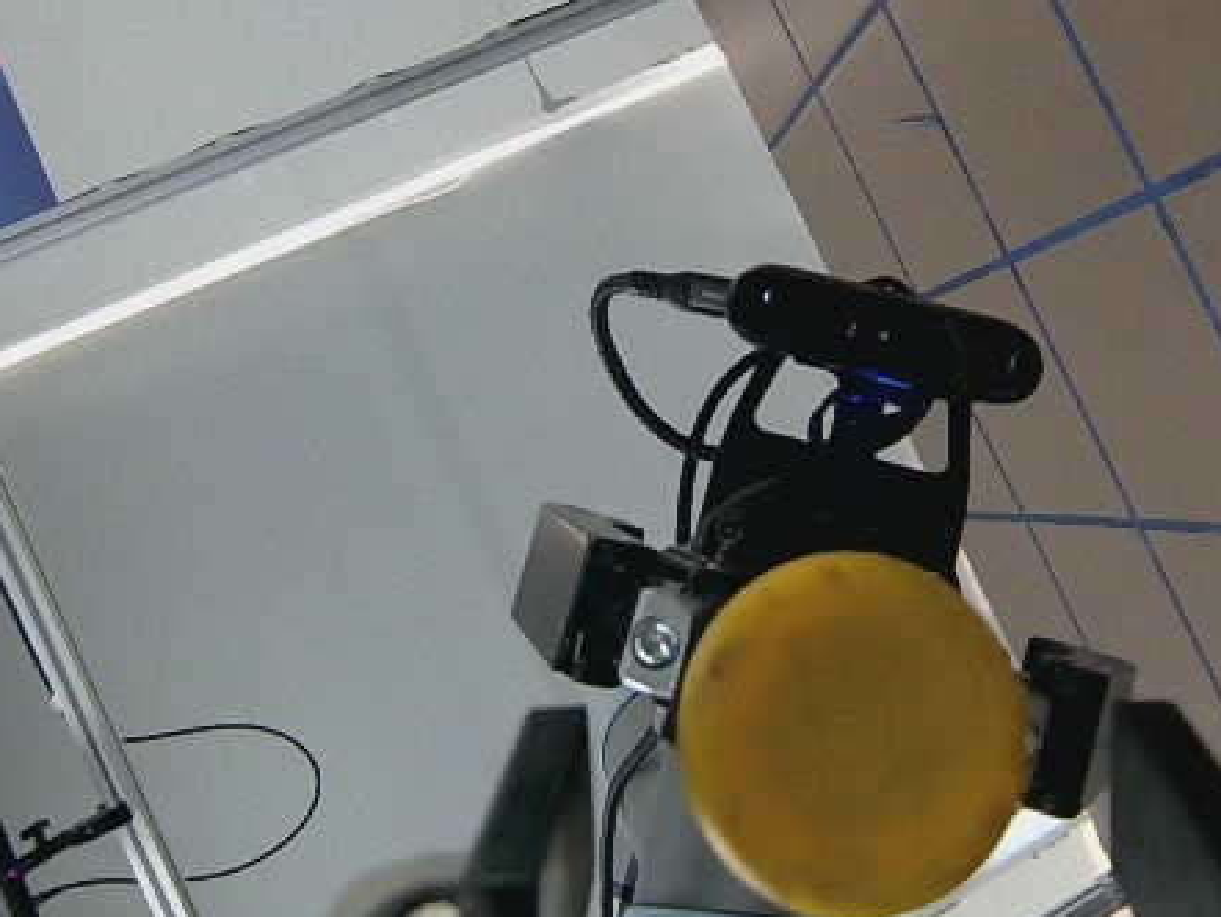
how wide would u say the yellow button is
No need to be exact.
I'd say 42 millimetres.

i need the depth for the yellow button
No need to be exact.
151 millimetres, roughly.

